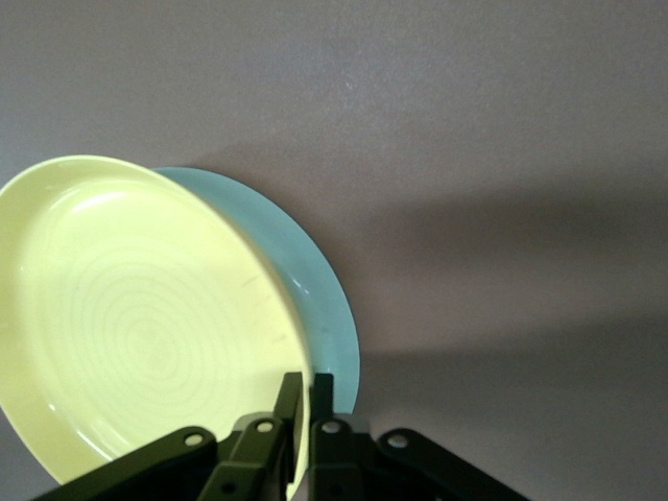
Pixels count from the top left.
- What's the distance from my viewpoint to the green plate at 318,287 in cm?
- about 18.3 cm
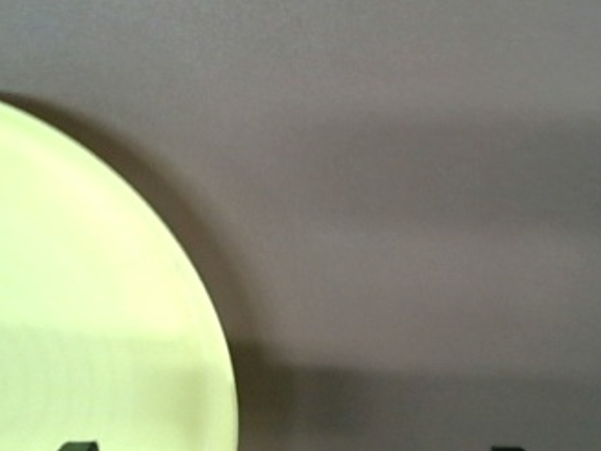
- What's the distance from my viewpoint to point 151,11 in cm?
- about 19.6 cm
